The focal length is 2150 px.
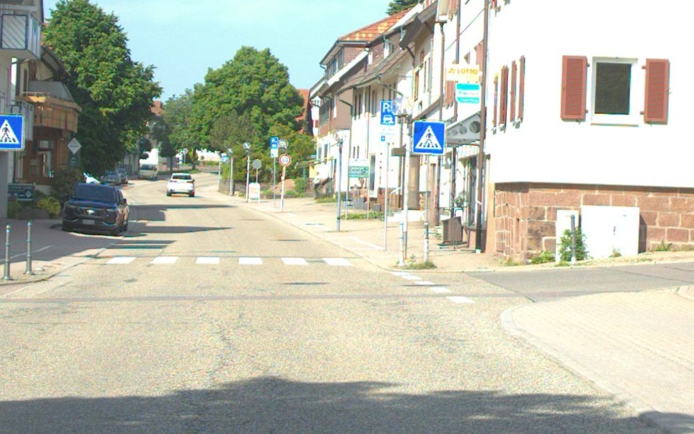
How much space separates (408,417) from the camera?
14524mm

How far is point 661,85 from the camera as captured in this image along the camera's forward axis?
43.0m

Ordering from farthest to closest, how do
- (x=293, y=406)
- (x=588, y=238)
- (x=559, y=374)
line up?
1. (x=588, y=238)
2. (x=559, y=374)
3. (x=293, y=406)

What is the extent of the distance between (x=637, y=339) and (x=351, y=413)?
7.56m

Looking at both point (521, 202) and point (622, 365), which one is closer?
point (622, 365)

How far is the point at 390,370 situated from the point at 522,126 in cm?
3011

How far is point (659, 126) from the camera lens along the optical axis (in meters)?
43.0

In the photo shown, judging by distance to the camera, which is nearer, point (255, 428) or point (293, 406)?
point (255, 428)

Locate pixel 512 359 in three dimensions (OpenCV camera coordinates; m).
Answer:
(1.49, 1.28, 19.42)

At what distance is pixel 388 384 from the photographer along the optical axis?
16.8m

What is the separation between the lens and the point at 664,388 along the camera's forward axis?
16.7 metres

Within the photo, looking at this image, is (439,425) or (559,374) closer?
(439,425)

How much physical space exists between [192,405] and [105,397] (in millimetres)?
788

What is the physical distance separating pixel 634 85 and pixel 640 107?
491 mm

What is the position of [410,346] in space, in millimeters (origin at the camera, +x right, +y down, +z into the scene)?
(624, 1249, 20956)

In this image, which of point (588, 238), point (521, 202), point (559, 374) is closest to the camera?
point (559, 374)

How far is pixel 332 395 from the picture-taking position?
1600cm

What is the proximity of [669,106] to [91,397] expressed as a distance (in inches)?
1129

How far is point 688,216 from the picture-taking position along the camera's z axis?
43175 mm

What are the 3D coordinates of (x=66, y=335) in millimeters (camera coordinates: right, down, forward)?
(-2894, 1214, 22254)

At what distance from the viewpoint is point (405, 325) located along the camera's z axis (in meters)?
24.1

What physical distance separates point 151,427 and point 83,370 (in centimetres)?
433

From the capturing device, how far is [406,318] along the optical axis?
25182 millimetres
